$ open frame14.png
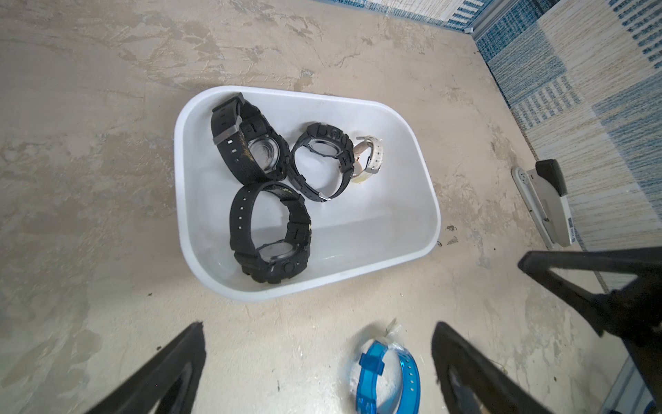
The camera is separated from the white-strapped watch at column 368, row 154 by 260 millimeters.
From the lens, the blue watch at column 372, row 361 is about 213 millimeters away.
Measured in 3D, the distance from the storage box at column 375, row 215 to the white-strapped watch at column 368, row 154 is 73 millimeters.
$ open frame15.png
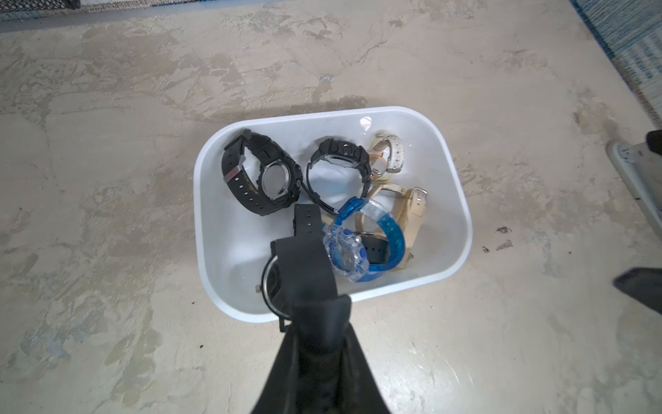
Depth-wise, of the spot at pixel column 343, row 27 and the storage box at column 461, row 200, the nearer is the storage box at column 461, row 200.
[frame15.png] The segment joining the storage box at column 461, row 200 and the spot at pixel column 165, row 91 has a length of 358 millimeters.
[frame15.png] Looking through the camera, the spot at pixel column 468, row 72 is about 353 millimeters away.
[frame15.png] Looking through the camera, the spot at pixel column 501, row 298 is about 266 millimeters away.
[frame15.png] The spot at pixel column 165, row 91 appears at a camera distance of 285 millimeters.
